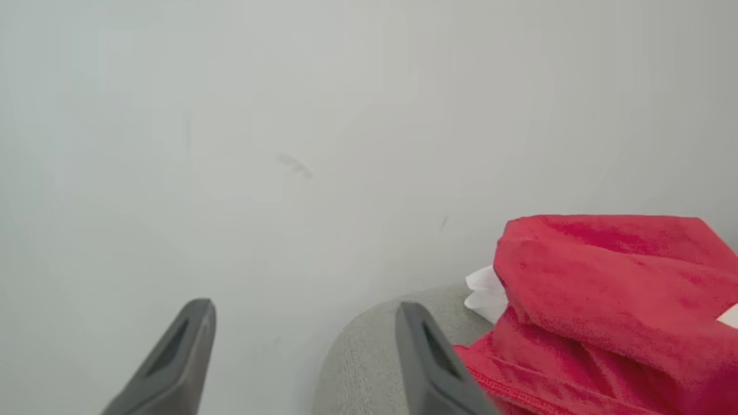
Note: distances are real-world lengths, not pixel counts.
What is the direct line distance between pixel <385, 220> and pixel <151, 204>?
A straight line from pixel <385, 220> to pixel <151, 204> would be 255 millimeters long.
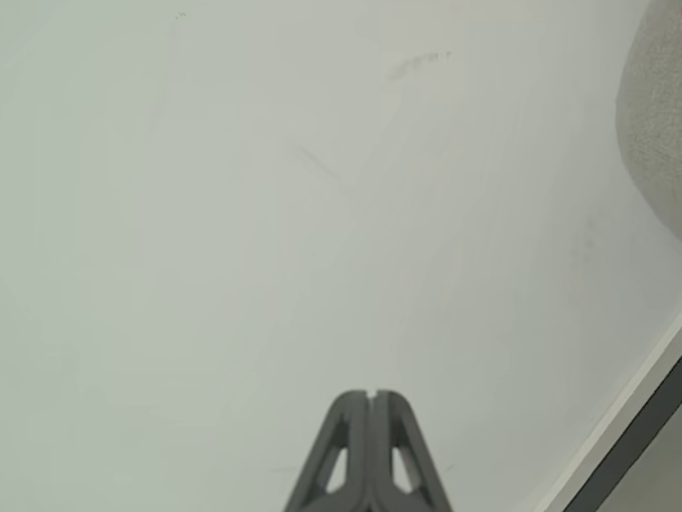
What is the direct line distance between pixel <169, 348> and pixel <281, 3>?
A straight line from pixel <169, 348> to pixel <281, 3> would be 319 millimeters long.
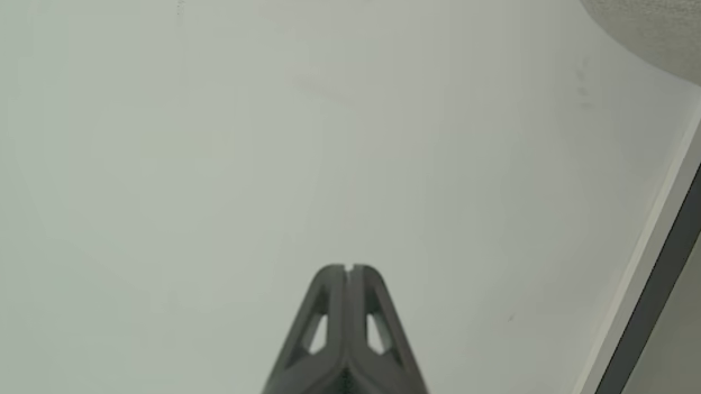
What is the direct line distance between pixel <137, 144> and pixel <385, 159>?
A straight line from pixel <137, 144> to pixel <385, 159> would be 254 millimeters long.
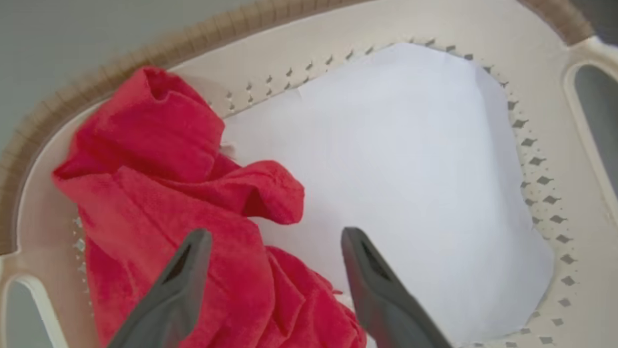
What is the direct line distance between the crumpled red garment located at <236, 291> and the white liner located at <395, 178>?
A straight line from the crumpled red garment located at <236, 291> to the white liner located at <395, 178> would be 134 millimeters long.
